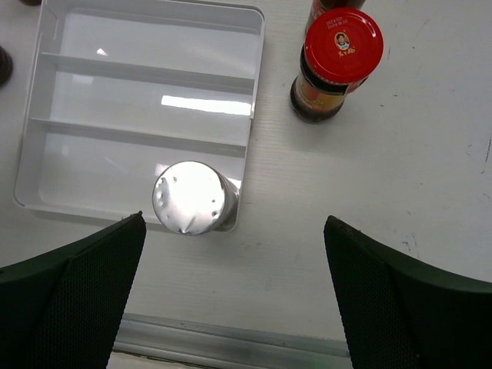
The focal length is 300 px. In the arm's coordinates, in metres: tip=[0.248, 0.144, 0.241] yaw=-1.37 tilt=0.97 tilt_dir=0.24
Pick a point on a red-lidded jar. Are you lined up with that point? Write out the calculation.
Red-lidded jar: pixel (342, 49)
Spot straight below the gripper: (250, 217)
Gap right in the picture ≈ 0.081 m
Gap up in the picture ≈ 0.143 m
Picture right, in the arm's axes = (cos(yaw), sin(yaw)) = (cos(-1.37), sin(-1.37)) = (0.199, -0.980)
Picture up, in the arm's axes = (-sin(yaw), cos(yaw)) = (0.980, 0.199)
Move = gap right × picture right + gap up × picture up = 0.081 × (0.199, -0.980) + 0.143 × (0.980, 0.199) = (0.156, -0.051) m
Target = tip + move = (0.248, 0.144) + (0.156, -0.051) = (0.404, 0.093) m
Distance to move = √(0.156² + (-0.051)²) = 0.164 m
Lined up (within 0.02 m)? 0.164 ≥ 0.02, so no
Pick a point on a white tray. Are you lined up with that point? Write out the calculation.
White tray: pixel (144, 84)
Spot straight below the gripper: (250, 217)
Gap right in the picture ≈ -0.139 m
Gap up in the picture ≈ 0.169 m
Picture right, in the arm's axes = (cos(yaw), sin(yaw)) = (cos(-1.37), sin(-1.37)) = (0.199, -0.980)
Picture up, in the arm's axes = (-sin(yaw), cos(yaw)) = (0.980, 0.199)
Move = gap right × picture right + gap up × picture up = -0.139 × (0.199, -0.980) + 0.169 × (0.980, 0.199) = (0.138, 0.170) m
Target = tip + move = (0.248, 0.144) + (0.138, 0.170) = (0.386, 0.314) m
Distance to move = √(0.138² + 0.170²) = 0.219 m
Lined up (within 0.02 m)? 0.219 ≥ 0.02, so no
